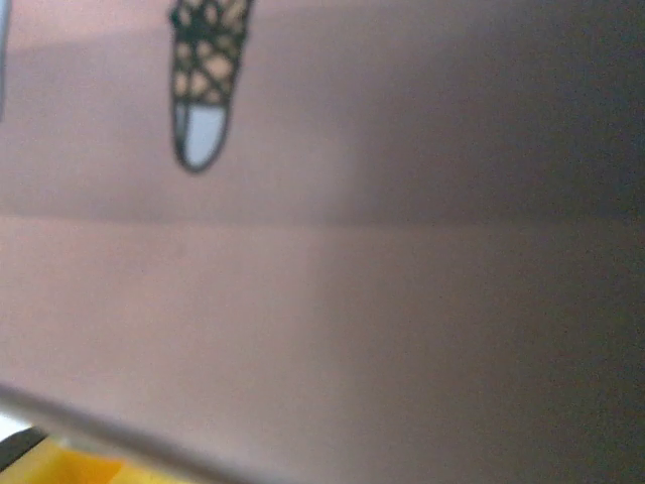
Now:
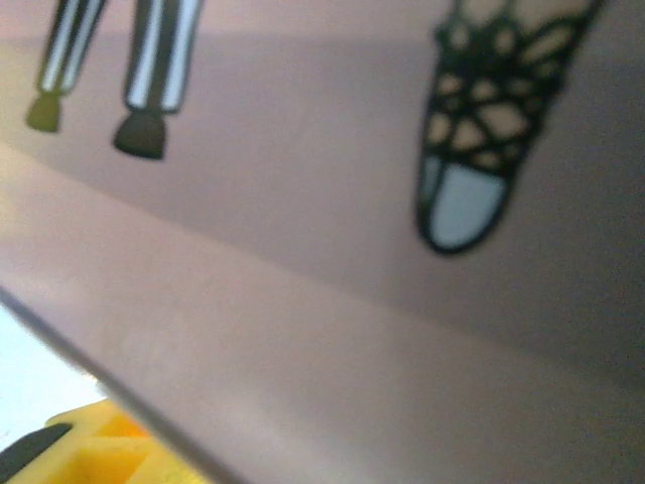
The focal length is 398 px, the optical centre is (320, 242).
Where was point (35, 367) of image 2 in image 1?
out of view
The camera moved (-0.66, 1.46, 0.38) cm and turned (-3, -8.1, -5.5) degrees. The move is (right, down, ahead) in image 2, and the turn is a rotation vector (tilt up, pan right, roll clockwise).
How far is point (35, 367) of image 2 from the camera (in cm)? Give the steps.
In image 1: out of view, so can't triangulate
Depth ≈ 19.7 cm
